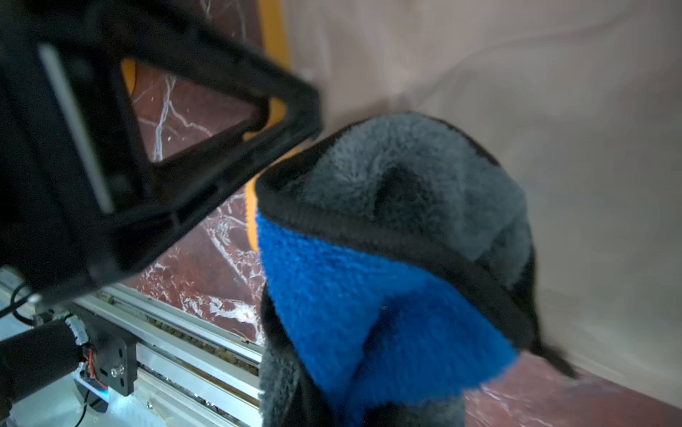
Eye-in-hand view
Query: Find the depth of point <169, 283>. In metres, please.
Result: Depth: 0.236 m.
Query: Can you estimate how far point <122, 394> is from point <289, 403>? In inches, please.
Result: Looks like 13.8 in.
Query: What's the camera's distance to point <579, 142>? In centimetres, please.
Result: It's roughly 11.2 cm from the lens.
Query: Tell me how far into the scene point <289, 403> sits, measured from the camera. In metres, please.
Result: Estimated at 0.068 m.
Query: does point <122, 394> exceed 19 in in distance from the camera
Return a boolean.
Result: false
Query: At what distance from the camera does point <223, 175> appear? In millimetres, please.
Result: Close to 73 mm.
